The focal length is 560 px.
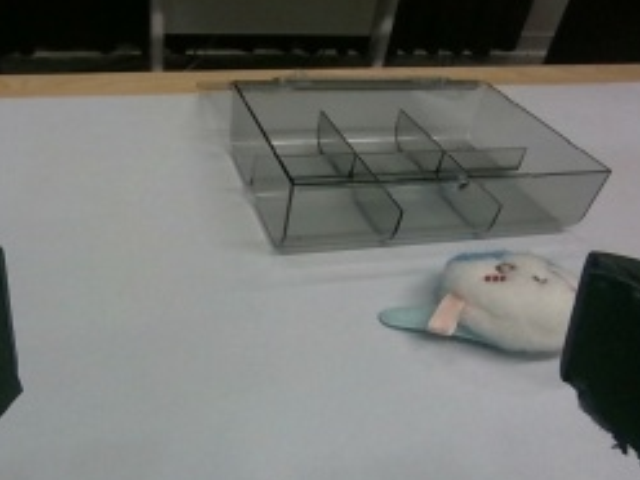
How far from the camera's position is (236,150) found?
35.3 cm

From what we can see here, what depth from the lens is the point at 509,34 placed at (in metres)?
2.746

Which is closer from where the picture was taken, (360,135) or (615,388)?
(615,388)

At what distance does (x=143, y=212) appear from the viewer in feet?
0.983

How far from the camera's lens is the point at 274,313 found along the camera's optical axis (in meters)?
0.253

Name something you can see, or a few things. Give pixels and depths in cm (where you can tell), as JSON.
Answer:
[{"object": "box", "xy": [409, 174]}, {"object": "toy", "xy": [501, 300], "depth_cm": 24.6}]

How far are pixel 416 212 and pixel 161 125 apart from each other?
0.195 m

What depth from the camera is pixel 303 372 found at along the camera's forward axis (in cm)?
22.9

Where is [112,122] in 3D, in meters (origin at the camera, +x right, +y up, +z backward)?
(-0.146, 0.083, -0.379)

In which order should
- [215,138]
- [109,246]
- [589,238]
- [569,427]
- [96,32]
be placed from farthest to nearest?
1. [96,32]
2. [215,138]
3. [589,238]
4. [109,246]
5. [569,427]

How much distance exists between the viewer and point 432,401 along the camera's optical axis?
230mm

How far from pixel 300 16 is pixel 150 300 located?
181.2cm

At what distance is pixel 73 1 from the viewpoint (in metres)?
1.881

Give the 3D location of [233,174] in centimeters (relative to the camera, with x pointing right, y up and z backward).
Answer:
(-5.5, 4.1, -34.8)

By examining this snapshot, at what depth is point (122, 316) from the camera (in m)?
0.234

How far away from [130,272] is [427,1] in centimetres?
252.2

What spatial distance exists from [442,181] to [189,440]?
0.174m
